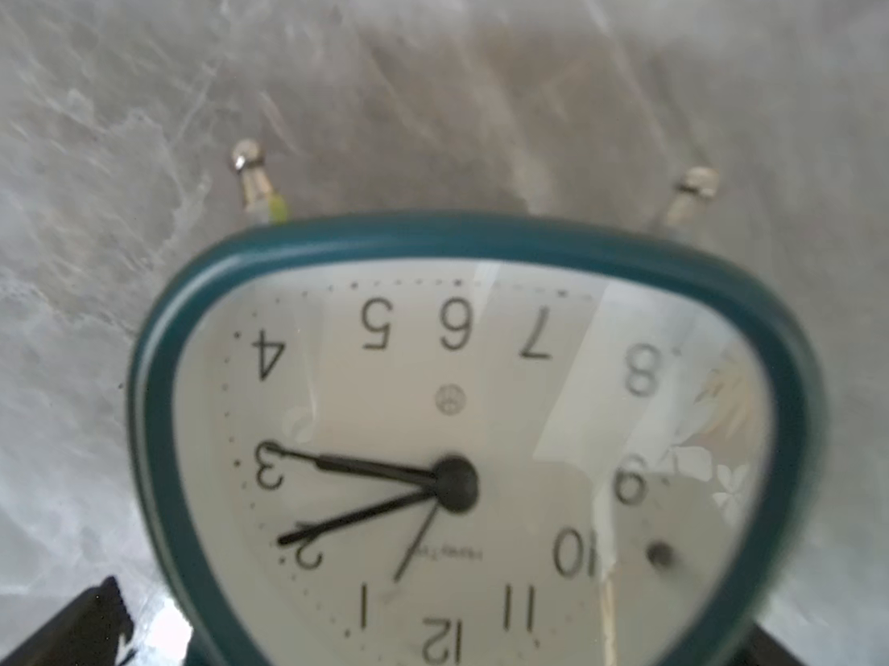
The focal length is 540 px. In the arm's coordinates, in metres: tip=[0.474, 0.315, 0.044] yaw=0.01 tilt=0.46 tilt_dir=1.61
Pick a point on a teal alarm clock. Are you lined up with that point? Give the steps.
Teal alarm clock: pixel (455, 480)
Going straight down, the gripper lands at: (384, 617)
Error right in the picture ≈ 0.010 m
Error up in the picture ≈ 0.027 m
Picture right, in the arm's axes = (cos(yaw), sin(yaw)) = (cos(0.01), sin(0.01)) = (1.000, 0.010)
Picture up, in the arm's axes = (-sin(yaw), cos(yaw)) = (-0.010, 1.000)
Move = error right · picture right + error up · picture up = 0.010 · (1.000, 0.010) + 0.027 · (-0.010, 1.000) = (0.010, 0.027) m
Goal = tip + move = (0.474, 0.315) + (0.010, 0.027) = (0.484, 0.342) m
Length of the move = √(0.010² + 0.027²) = 0.029 m
Lined up (within 0.02 m)? 0.029 ≥ 0.02, so no
